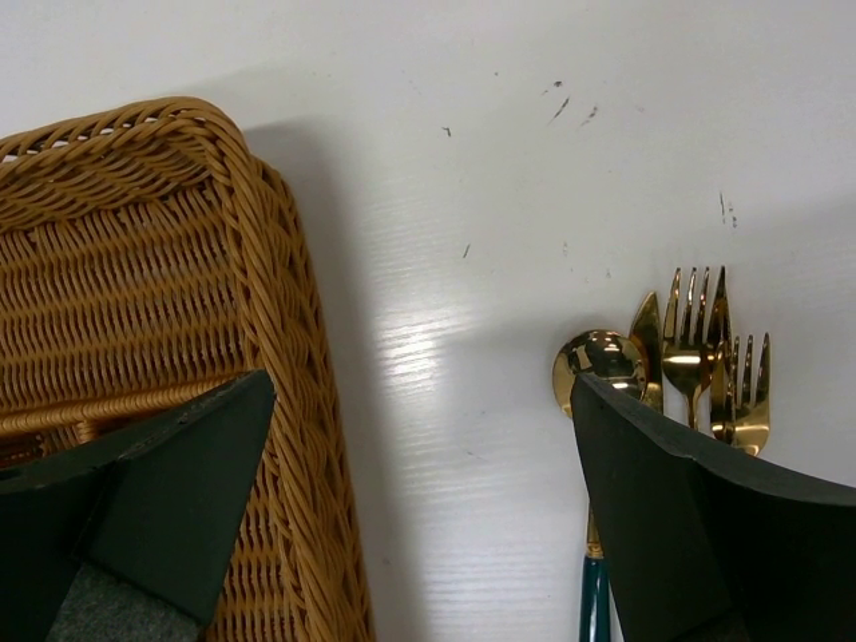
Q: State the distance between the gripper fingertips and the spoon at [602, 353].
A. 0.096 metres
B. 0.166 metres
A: A.
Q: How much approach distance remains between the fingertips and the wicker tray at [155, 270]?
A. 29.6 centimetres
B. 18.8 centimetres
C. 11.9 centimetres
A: C.
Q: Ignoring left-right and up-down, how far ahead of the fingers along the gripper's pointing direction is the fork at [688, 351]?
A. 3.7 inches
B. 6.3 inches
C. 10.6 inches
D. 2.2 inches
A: D.
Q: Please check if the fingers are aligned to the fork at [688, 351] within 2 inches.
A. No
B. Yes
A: A.
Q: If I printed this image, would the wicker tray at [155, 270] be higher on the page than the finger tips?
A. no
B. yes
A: B.
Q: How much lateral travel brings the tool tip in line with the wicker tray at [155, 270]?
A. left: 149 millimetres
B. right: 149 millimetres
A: A.
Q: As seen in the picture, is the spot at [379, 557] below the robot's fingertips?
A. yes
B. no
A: A.
